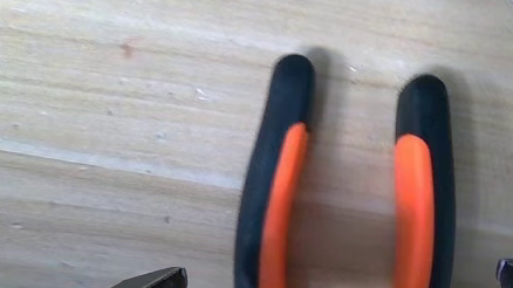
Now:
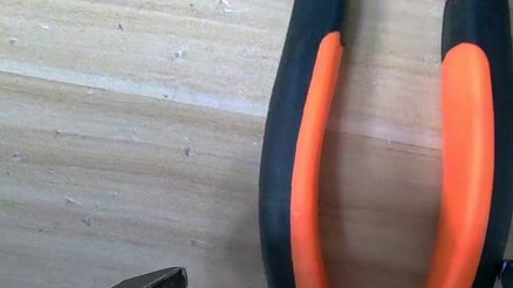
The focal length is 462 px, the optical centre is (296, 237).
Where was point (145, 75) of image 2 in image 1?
[131, 153]
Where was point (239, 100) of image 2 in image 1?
[213, 174]
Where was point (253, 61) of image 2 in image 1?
[225, 141]
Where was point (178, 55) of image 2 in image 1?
[160, 136]
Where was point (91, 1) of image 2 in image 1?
[84, 91]
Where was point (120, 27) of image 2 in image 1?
[109, 113]
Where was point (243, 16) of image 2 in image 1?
[215, 103]
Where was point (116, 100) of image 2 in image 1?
[105, 175]
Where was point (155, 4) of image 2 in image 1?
[139, 93]
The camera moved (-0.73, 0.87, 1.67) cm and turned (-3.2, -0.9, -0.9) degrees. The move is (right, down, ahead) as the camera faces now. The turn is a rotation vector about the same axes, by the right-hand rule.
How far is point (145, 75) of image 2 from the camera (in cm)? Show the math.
Match in image 1: (131, 153)
Lens distortion: small
With the camera's turn undone = (131, 153) rotated by (3.2, 0.9, 0.9) degrees = (139, 124)
Shift in y = 124 - 75 = 49 px
Pixels from centre = 124 - 237 = -113 px
Depth = (focal length × move down - pixels from centre × move ahead) / shift = (462 × 0.87 - (-113) × 1.67) / 49 = (401.94 - (-188.71)) / 49 = 590.65 / 49 = 12.1 cm
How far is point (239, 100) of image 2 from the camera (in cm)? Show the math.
Match in image 1: (213, 174)
Lens distortion: small
With the camera's turn undone = (213, 174) rotated by (3.2, 0.9, 0.9) degrees = (221, 146)
Shift in y = 146 - 100 = 46 px
Pixels from centre = 146 - 237 = -91 px
Depth = (focal length × move down - pixels from centre × move ahead) / shift = (462 × 0.87 - (-91) × 1.67) / 46 = (401.94 - (-151.97)) / 46 = 553.91 / 46 = 12.0 cm
